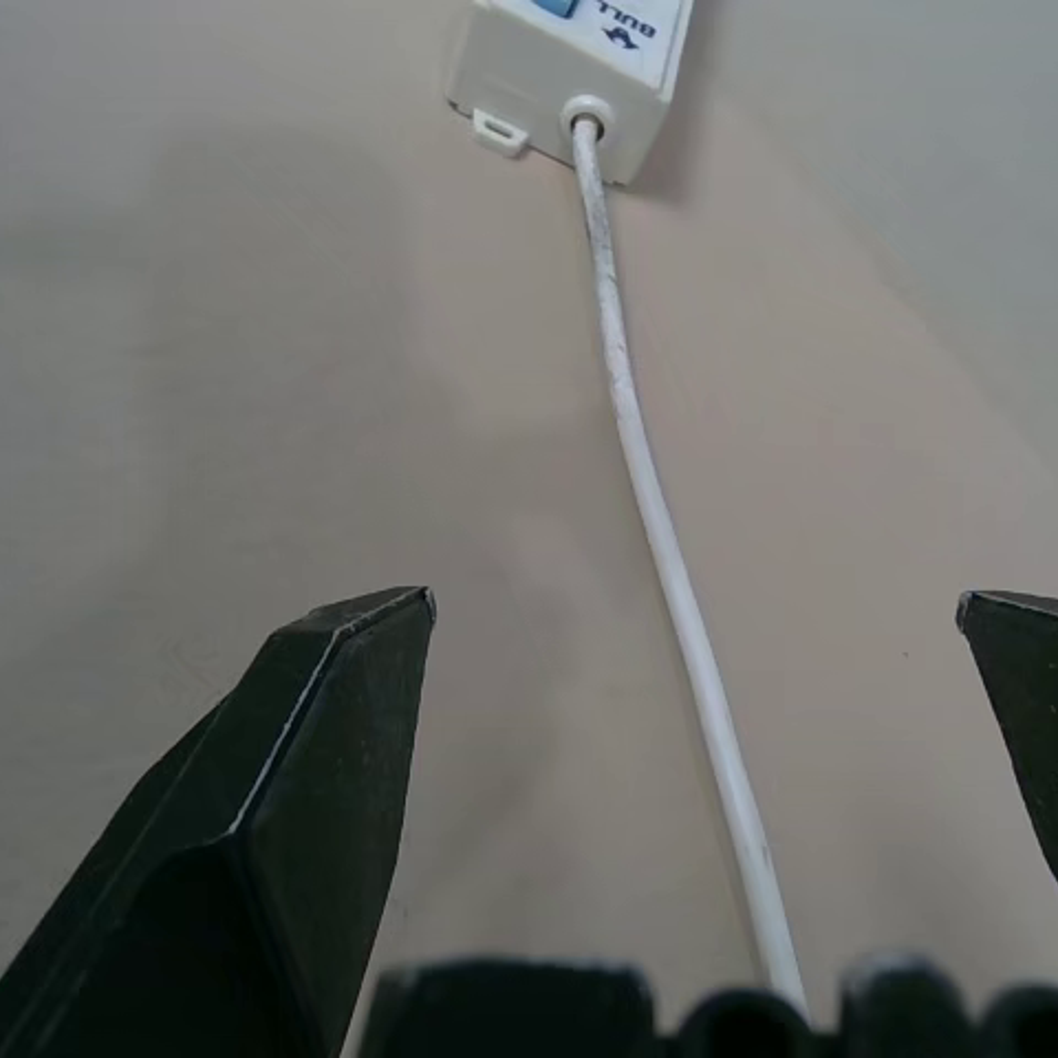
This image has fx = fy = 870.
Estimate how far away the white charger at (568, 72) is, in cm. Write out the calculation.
Real span ≈ 5.5 cm
Edge pixels: (458, 48), (671, 96)
Span in the image = √((671 − 458)² + (96 − 48)²) = 218 px
Depth = focal length × real span ÷ span in the image = 870 × 5.5 ÷ 218 = 21.9 cm
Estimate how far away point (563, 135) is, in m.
0.231
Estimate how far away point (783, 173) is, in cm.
28.8
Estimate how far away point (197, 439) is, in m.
0.155
